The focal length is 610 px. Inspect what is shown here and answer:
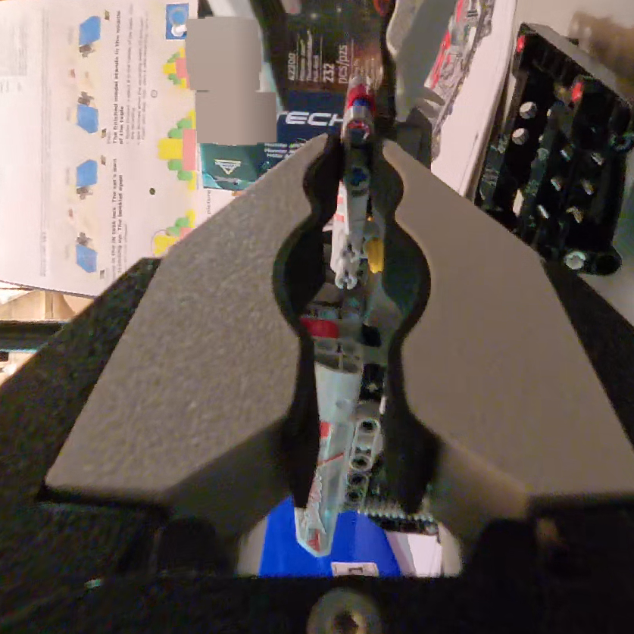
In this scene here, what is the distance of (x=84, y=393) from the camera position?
0.079m

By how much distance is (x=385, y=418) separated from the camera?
0.083 meters

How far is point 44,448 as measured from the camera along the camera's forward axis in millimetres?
74

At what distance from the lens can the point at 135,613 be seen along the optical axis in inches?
2.25

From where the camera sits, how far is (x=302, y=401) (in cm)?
7.6

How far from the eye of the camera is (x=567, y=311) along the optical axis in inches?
3.41

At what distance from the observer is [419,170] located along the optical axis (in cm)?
11.5

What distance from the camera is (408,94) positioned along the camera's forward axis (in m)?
0.142
